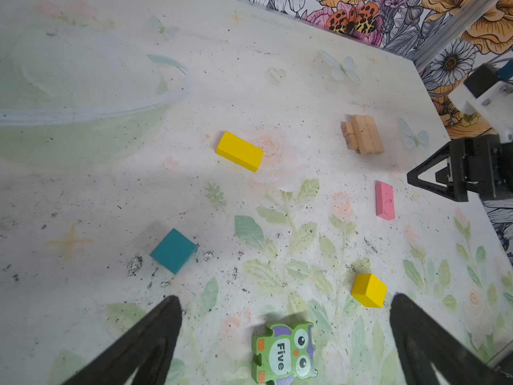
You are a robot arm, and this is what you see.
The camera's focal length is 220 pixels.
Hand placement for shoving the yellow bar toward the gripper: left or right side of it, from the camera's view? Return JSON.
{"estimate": "left"}

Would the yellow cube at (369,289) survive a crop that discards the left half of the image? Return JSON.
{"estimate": "yes"}

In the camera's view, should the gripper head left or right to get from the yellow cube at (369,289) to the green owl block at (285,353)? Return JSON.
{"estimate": "left"}

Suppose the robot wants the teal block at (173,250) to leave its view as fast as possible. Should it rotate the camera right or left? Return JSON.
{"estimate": "right"}

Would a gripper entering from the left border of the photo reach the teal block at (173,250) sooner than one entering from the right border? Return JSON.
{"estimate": "yes"}

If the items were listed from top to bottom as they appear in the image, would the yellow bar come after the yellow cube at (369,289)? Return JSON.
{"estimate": "no"}

